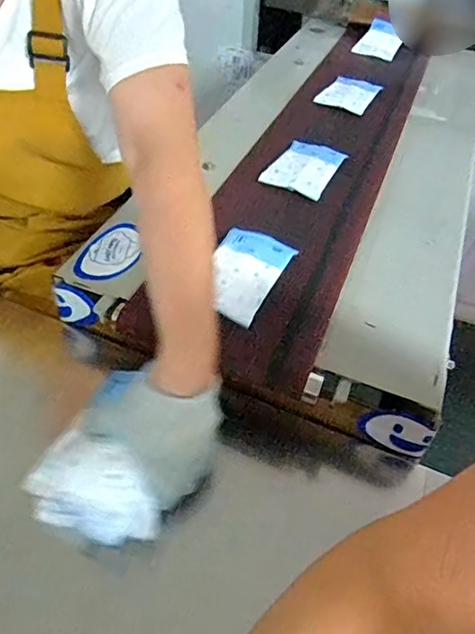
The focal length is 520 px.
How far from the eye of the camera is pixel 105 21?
17.98 inches

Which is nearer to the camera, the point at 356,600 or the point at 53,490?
the point at 356,600

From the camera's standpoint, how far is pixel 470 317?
1571mm

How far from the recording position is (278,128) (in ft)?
3.108

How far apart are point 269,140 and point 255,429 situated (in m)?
0.583

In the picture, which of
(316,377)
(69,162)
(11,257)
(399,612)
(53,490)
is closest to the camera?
(399,612)

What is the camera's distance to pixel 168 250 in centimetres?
45.5

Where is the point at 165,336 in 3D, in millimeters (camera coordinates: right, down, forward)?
(-61, 16, 445)

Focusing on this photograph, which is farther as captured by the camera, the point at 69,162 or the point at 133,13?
the point at 69,162

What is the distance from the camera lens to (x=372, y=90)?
0.881 meters

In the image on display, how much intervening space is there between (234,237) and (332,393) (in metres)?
0.219

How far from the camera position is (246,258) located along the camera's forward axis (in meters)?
0.568

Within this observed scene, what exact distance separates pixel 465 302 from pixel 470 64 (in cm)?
73.2

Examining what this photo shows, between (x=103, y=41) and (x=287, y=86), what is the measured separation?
27.89 inches

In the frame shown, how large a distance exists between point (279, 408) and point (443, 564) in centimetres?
29.2

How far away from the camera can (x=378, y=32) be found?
1.047 meters

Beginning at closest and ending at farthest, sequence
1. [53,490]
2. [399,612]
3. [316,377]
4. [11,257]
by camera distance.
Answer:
[399,612], [53,490], [316,377], [11,257]

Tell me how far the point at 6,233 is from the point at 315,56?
29.85 inches

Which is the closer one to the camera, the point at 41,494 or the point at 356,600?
the point at 356,600

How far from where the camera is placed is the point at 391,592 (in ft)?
0.999

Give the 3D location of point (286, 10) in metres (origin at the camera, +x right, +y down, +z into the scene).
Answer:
(0.122, -0.771, 1.230)

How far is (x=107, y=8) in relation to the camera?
1.482 ft

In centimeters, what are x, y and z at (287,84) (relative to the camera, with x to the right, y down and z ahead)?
(10.9, -50.7, 107.9)
